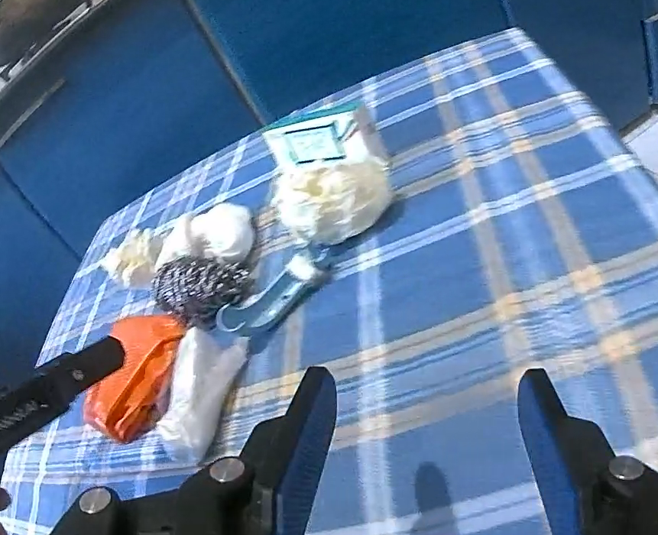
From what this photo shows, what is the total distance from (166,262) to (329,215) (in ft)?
0.407

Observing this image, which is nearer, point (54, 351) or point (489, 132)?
point (489, 132)

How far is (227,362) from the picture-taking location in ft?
0.820

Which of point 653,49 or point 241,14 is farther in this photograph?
point 653,49

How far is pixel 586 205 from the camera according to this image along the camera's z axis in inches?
8.14

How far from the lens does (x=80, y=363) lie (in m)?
0.209

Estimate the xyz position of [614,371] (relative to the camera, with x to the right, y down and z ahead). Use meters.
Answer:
(0.105, 0.040, 0.149)

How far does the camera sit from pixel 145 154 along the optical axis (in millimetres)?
666

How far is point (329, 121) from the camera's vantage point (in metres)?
0.304

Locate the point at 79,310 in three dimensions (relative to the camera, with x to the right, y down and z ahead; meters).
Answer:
(-0.270, 0.046, 0.450)

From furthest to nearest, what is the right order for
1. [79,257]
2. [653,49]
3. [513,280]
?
[653,49]
[79,257]
[513,280]

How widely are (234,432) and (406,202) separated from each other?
166mm

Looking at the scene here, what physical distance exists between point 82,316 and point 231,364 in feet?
0.902

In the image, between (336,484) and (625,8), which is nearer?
(336,484)

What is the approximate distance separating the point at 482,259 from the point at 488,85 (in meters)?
0.184

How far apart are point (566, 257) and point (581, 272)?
0.039ft

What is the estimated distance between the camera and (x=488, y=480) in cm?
15.0

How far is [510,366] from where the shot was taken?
6.90 inches

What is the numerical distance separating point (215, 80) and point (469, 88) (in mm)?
431

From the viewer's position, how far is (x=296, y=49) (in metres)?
0.650

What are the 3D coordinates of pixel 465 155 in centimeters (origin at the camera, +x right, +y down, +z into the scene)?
(8.5, -7.2, 28.4)

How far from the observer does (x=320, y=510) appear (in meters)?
0.178

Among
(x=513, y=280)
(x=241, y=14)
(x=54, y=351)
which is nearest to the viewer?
(x=513, y=280)
